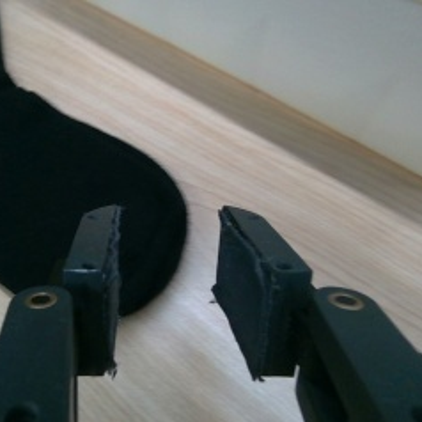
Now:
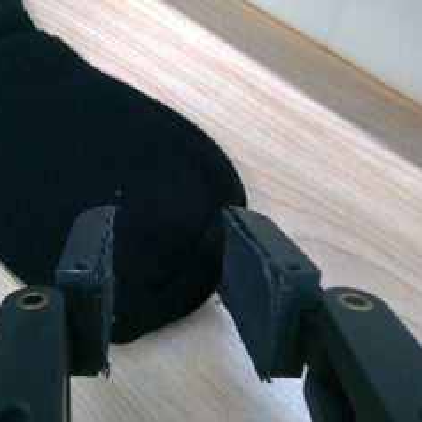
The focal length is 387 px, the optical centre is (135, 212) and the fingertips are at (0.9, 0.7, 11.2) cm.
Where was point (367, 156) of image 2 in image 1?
[292, 172]
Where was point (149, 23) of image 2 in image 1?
[111, 76]
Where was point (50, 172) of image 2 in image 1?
[31, 201]
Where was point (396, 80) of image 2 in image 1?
[311, 110]
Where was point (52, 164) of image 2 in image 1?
[32, 193]
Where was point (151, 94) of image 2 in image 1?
[112, 133]
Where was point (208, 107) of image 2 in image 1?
[160, 140]
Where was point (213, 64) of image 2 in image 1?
[164, 106]
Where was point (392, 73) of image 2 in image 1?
[305, 104]
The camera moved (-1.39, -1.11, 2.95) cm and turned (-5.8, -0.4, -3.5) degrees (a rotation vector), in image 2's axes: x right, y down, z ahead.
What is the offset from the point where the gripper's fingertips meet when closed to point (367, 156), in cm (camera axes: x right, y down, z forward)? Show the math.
Same point in image 1: (292, 172)
Lens distortion: small
With the camera's turn undone = (292, 172) rotated by (5.8, 0.4, 3.5) degrees = (301, 142)
Parallax in x = 301 - 367 = -66 px
Pixels from centre = 301 - 135 = 166 px
Depth = (focal length · move right - pixels from centre · move ahead) / parallax = (387 · (-1.39) - 166 · 2.95) / (-66) = (-537.93 - 489.7) / (-66) = -1027.63 / (-66) = 15.6 cm
Right of the camera = (x - centre x) · depth / focal length = (367 - 135) · 15.6 / 387 = 9.4 cm
Down from the camera = (y - centre y) · depth / focal length = (156 - 212) · 15.6 / 387 = -2.3 cm
From the fingertips = (right, down, depth) - fingertips = (9.4, -2.3, 15.6) - (0.9, 0.7, 11.2) = (8.5, -3.0, 4.4) cm
Between the fingers? no
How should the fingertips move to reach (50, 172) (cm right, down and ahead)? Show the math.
Same point in image 1: (31, 201)
Lens distortion: small
With the camera's turn undone = (31, 201) rotated by (5.8, 0.4, 3.5) degrees = (35, 155)
Parallax in y = 155 - 172 = -17 px
Pixels from centre = 155 - 212 = -57 px
Depth = (focal length · move down - pixels from centre · move ahead) / parallax = (387 · (-1.11) - (-57) · 2.95) / (-17) = (-429.57 - (-168.15)) / (-17) = -261.42 / (-17) = 15.4 cm
Right of the camera = (x - centre x) · depth / focal length = (50 - 135) · 15.4 / 387 = -3.4 cm
Down from the camera = (y - centre y) · depth / focal length = (172 - 212) · 15.4 / 387 = -1.6 cm
From the fingertips = (right, down, depth) - fingertips = (-3.4, -1.6, 15.4) - (0.9, 0.7, 11.2) = (-4.3, -2.3, 4.2) cm
Between the fingers? no
